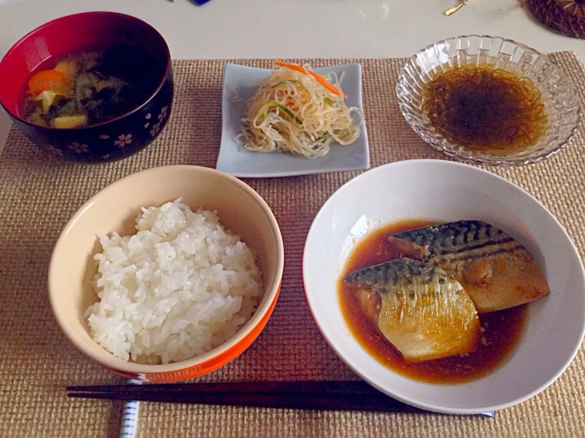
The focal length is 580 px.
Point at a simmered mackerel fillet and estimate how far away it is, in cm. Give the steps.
Pixel: (478, 262)
Edges: (397, 233), (548, 292)
Size in the image = sqrt((548 - 397)^2 + (292 - 233)^2) = 162 px
True size ≈ 9.3 cm
Depth = focal length * true size / size in the image = 580 * 9.3 / 162 = 33.3 cm
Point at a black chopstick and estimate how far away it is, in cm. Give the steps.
Pixel: (255, 393)
Edges: (67, 389), (425, 410)
Size in the image = sqrt((425 - 67)^2 + (410 - 389)^2) = 359 px
True size ≈ 18.3 cm
Depth = focal length * true size / size in the image = 580 * 18.3 / 359 = 29.6 cm
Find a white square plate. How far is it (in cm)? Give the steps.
Pixel: (276, 160)
Edges: (222, 126), (366, 137)
Size in the image = sqrt((366 - 222)^2 + (137 - 126)^2) = 144 px
True size ≈ 9.8 cm
Depth = focal length * true size / size in the image = 580 * 9.8 / 144 = 39.5 cm
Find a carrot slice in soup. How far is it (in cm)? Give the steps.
Pixel: (47, 81)
Edges: (28, 84), (67, 79)
Size in the image = sqrt((67 - 28)^2 + (84 - 79)^2) = 39 px
True size ≈ 2.5 cm
Depth = focal length * true size / size in the image = 580 * 2.5 / 39 = 37.2 cm
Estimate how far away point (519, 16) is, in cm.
50.7
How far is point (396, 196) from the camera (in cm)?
36.2
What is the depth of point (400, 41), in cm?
48.5
